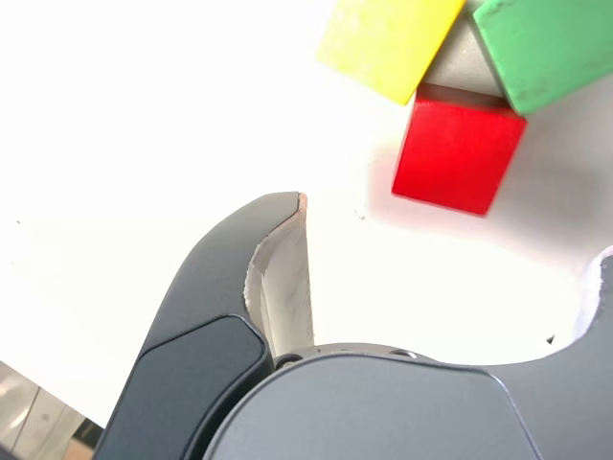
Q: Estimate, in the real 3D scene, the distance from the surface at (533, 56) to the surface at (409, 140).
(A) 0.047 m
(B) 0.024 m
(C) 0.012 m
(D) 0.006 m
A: (A)
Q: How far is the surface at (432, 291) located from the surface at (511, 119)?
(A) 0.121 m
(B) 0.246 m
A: (A)
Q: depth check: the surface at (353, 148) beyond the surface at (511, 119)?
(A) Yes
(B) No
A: (A)
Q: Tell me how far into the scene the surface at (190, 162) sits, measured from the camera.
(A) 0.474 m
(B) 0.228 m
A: (B)
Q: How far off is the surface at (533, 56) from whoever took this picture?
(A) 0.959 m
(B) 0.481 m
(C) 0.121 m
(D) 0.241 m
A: (C)
